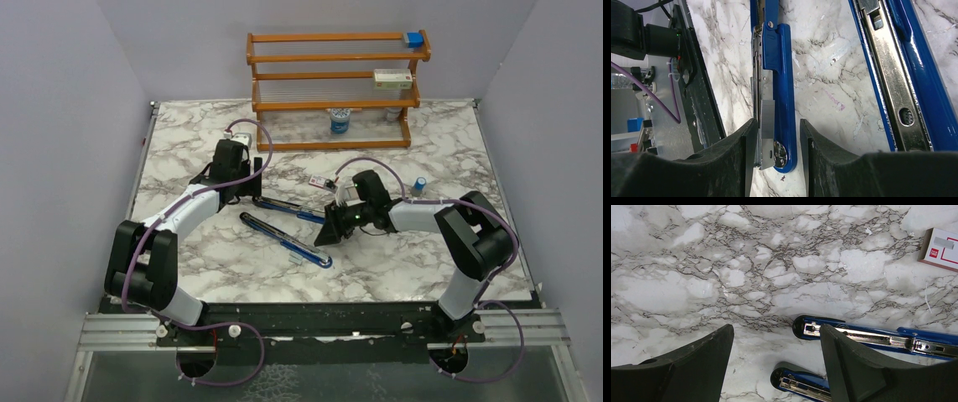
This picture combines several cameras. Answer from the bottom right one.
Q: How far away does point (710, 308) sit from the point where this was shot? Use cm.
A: 21.7 cm
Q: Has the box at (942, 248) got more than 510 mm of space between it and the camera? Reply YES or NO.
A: NO
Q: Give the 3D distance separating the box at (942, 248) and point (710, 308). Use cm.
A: 29.0 cm
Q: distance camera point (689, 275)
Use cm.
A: 21.3 cm
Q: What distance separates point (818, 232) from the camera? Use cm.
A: 21.3 cm
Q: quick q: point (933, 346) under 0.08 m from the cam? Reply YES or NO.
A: NO
